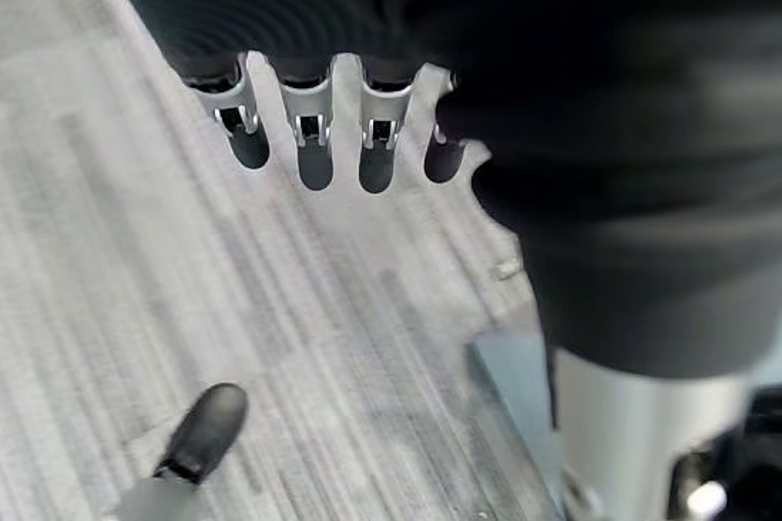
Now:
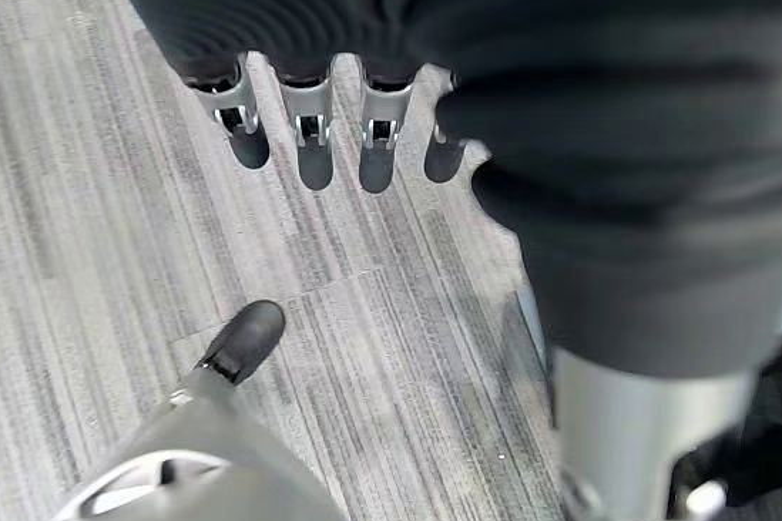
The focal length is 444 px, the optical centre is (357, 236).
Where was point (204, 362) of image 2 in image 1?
[163, 464]
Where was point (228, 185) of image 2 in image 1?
[175, 266]
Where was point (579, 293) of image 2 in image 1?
on the gripper
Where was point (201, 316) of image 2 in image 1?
[157, 409]
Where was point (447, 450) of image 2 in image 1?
[429, 517]
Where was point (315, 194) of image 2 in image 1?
[269, 263]
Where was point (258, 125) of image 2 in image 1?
on the gripper
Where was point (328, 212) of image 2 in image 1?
[282, 282]
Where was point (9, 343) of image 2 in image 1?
out of view
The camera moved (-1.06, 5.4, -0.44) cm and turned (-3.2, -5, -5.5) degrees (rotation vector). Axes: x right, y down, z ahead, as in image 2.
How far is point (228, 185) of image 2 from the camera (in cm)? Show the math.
Match in image 1: (175, 266)
Lens distortion: small
Corrected for the turn = (175, 266) rotated by (3.2, 5, 5.5) degrees = (218, 225)
Shift in y = 225 − 185 = 40 px
Pixels from centre = 225 − 236 = -11 px
Depth = (focal length × move down − pixels from centre × move ahead) ÷ shift = (444 × 5.4 − (-11) × (-0.44)) ÷ 40 = (2397.6 − 4.84) ÷ 40 = 2392.76 ÷ 40 = 59.8 cm
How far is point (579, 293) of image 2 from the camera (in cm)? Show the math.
Match in image 1: it moves with the camera, so can't triangulate
Depth by eye ≈ 7.5 cm
